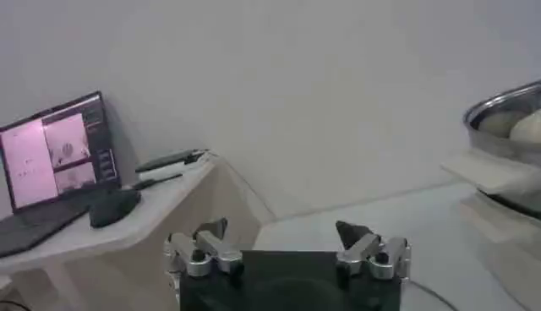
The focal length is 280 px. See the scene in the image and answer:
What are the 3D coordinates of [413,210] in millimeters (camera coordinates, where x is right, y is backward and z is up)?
(299, -571, -113)

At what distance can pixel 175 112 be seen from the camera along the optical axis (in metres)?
0.695

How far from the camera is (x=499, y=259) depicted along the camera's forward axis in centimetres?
34.1

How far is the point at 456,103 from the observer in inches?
22.63

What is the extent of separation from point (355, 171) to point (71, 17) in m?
0.779

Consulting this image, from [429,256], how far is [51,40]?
37.96 inches

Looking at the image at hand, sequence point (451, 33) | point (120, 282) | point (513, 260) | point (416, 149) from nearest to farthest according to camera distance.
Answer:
point (513, 260)
point (451, 33)
point (416, 149)
point (120, 282)

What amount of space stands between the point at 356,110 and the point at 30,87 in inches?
33.73

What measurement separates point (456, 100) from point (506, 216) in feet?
1.205

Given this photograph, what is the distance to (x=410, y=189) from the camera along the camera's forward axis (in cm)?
64.0

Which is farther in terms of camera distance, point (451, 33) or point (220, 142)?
point (220, 142)

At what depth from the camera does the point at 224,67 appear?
0.641m

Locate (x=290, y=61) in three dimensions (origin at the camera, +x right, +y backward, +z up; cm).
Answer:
(4.8, -61.1, 20.8)

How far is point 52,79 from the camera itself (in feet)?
2.403

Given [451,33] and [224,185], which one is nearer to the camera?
[451,33]

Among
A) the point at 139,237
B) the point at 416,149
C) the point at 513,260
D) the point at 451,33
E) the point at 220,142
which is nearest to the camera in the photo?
the point at 513,260

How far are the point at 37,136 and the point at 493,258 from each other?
1.015m

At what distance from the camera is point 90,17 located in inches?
26.21

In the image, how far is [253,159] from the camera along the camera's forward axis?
69.2cm

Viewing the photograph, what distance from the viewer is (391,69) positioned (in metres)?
0.579

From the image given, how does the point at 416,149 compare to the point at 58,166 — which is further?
the point at 58,166

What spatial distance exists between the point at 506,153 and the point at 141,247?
888mm

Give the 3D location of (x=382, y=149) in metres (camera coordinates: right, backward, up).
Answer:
(0.257, -0.628, 0.015)
